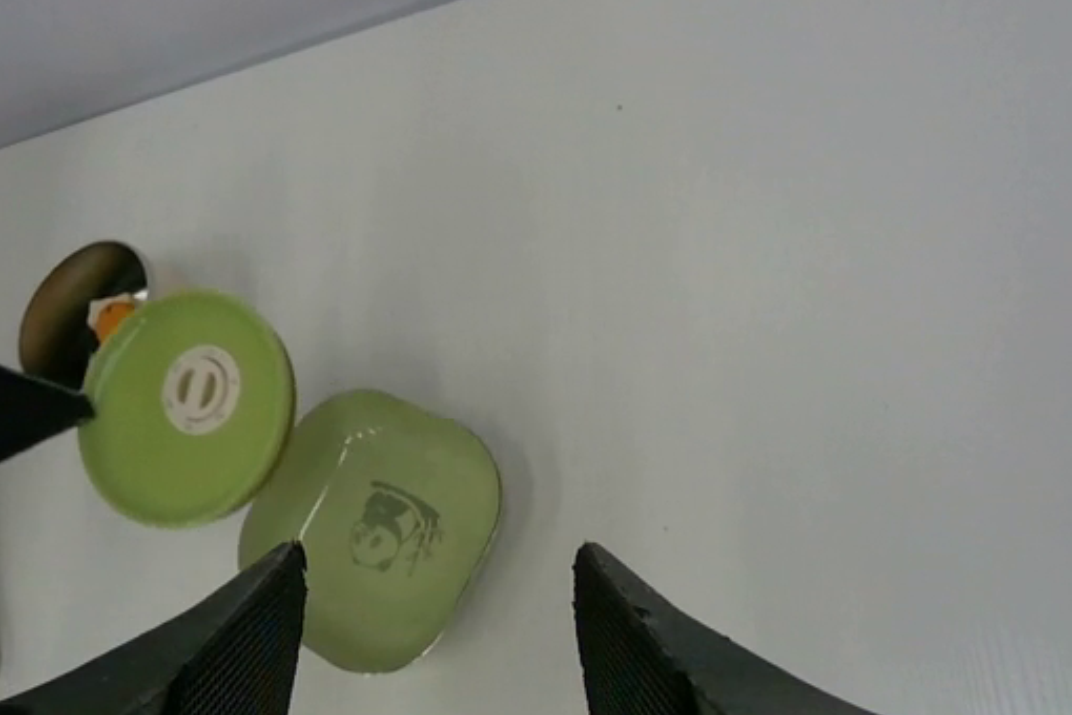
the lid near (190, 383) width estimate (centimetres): 11.3
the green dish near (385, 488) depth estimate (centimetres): 48.8
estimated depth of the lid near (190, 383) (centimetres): 38.9
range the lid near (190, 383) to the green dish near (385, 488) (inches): 5.6
